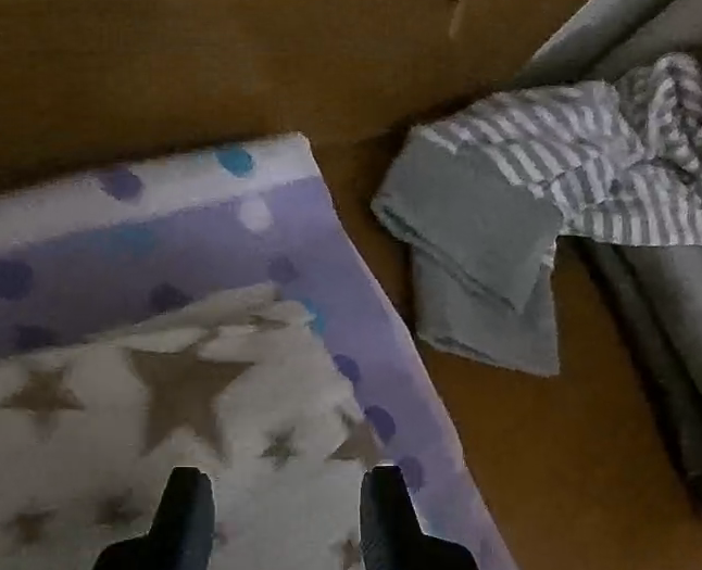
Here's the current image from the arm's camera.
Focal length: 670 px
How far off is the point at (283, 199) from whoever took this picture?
The camera is 229 mm from the point at (283, 199).

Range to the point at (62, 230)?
180 mm.

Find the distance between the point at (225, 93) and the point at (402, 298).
107 mm or so.

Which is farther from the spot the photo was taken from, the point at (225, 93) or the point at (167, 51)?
The point at (225, 93), by depth.

